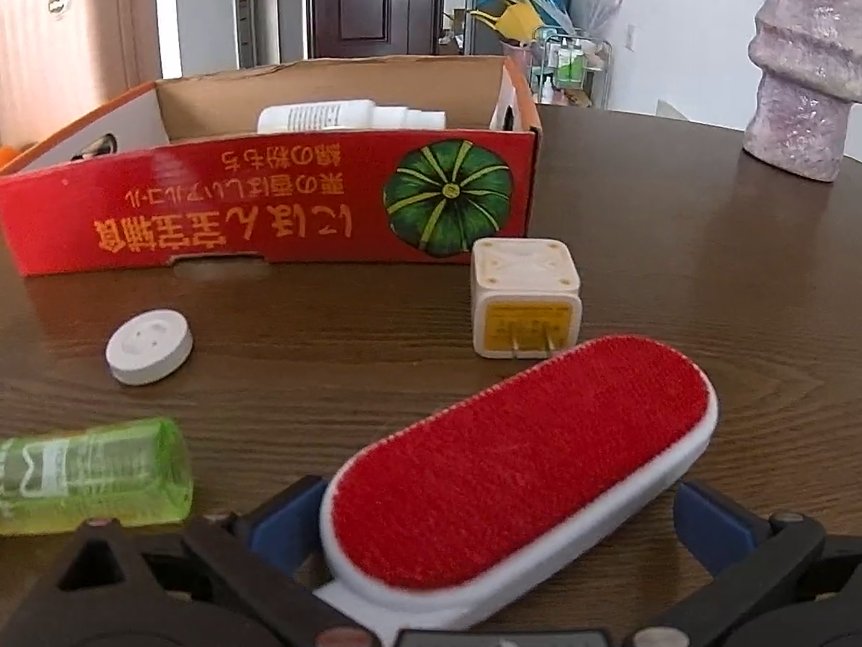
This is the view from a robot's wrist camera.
Query: Where would the red cardboard box near [271, 209] land, bottom or top, once the image is given a quarter-turn counterclockwise?
Result: bottom
Query: If both were the same real size, which would look bigger in the photo: the green bottle near [78, 474] or the white bottle near [347, 115]?
Result: the green bottle
Query: Would pushing the green bottle near [78, 474] toward the cream plug adapter send it rightward in this image?
Result: yes
Query: If you cropped inward from the right edge of this photo, which would be cut off first, the cream plug adapter or the white bottle near [347, 115]?
Result: the cream plug adapter
Query: Nudging the green bottle near [78, 474] so it sits further from the image's vertical centre line means moving it which way, left or right?
Result: left
Query: Which way, left or right, should you tell someone standing in front of the camera and facing it to turn so the red cardboard box near [271, 209] is straight ahead?
Result: right
